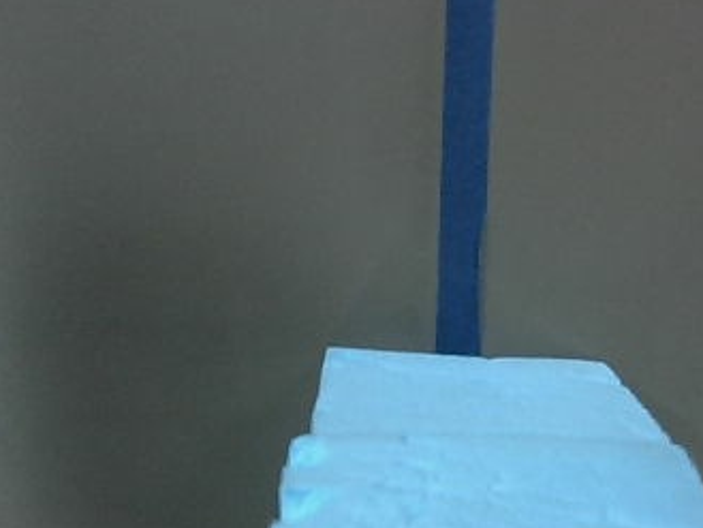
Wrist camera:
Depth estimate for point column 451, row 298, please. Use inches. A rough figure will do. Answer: Around 8 inches.
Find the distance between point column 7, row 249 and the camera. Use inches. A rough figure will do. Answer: The depth is 8 inches.
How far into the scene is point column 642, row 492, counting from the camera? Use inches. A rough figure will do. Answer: Roughly 6 inches.
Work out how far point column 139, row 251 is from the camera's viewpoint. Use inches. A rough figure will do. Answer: The camera is 8 inches from point column 139, row 251.
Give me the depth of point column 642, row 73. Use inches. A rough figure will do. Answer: Looks like 8 inches.
